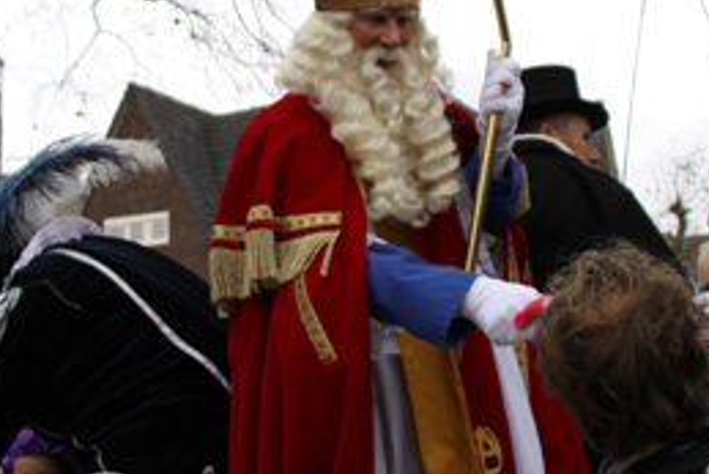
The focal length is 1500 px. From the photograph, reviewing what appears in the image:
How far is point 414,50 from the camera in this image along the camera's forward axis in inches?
148

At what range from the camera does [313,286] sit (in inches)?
128

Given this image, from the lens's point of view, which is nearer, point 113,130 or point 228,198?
point 228,198

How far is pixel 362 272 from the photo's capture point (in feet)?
10.6

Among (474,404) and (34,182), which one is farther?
(34,182)

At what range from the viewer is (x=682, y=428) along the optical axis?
215 centimetres

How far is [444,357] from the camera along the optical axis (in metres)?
3.31

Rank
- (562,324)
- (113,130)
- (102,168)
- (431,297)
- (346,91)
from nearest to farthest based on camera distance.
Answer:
(562,324) < (431,297) < (346,91) < (102,168) < (113,130)

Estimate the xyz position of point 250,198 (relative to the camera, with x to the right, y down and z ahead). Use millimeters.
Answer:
(-240, -89, 3478)

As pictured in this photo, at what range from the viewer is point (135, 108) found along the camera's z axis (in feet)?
110

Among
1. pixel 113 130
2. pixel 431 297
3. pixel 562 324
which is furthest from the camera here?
pixel 113 130

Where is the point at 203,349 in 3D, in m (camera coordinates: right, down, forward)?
(-0.38, 0.28, 3.77)

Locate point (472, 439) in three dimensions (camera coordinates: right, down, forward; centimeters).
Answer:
(26, 44, 326)

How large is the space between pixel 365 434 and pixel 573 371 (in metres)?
1.09

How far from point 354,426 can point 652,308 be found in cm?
117

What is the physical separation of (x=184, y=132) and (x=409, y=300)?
1220 inches

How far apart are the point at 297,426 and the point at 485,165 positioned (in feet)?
2.34

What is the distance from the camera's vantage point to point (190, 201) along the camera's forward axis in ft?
106

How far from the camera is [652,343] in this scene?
2131mm

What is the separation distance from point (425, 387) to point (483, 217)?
0.46 meters

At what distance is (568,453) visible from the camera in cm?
348

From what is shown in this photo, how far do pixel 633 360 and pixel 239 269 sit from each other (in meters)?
1.42

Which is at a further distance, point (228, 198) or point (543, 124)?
point (543, 124)
